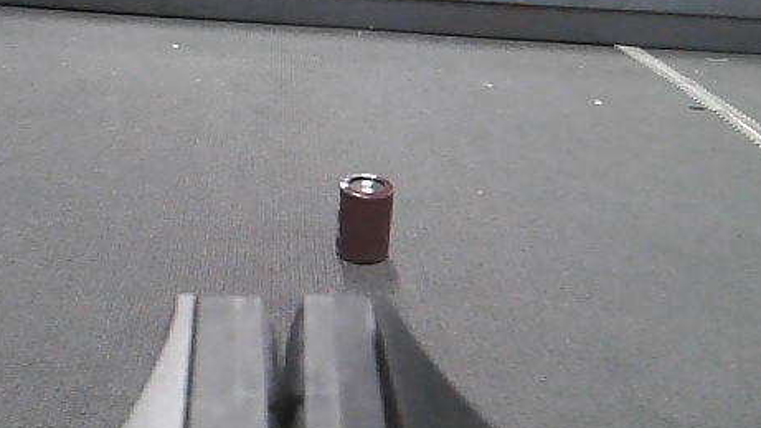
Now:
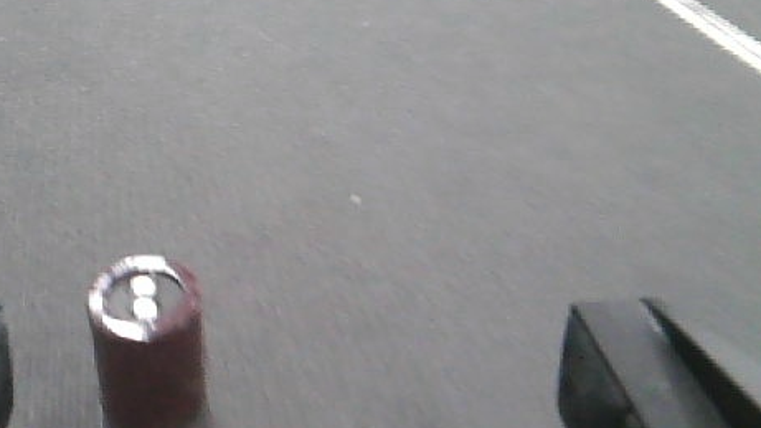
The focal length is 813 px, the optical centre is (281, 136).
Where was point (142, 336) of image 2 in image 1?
[366, 197]
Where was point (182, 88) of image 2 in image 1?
[374, 132]
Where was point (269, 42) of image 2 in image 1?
[432, 115]
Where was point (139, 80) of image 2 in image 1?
[347, 126]
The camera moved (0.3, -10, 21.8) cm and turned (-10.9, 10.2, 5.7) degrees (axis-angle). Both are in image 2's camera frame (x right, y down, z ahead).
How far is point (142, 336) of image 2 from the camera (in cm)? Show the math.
Match in image 1: (366, 197)
Lens distortion: small
With the camera's turn undone = (366, 197) rotated by (10.9, -10.2, -5.7) degrees = (219, 40)
Shift in y = 40 - 336 = -296 px
Pixels from centre = 40 - 136 = -96 px
Depth = (focal length * move down - pixels from centre * move ahead) / shift = (813 * (-10) - (-96) * 21.8) / (-296) = (-8130 - (-2092.8)) / (-296) = -6037.2 / (-296) = 20.4 cm
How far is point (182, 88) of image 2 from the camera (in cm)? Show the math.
Match in image 1: (374, 132)
Lens distortion: small
With the camera's turn undone = (374, 132) rotated by (10.9, -10.2, -5.7) degrees = (220, -27)
Shift in y = -27 - 88 = -115 px
Pixels from centre = -27 - 136 = -163 px
Depth = (focal length * move down - pixels from centre * move ahead) / shift = (813 * (-10) - (-163) * 21.8) / (-115) = (-8130 - (-3553.4)) / (-115) = -4576.6 / (-115) = 39.8 cm
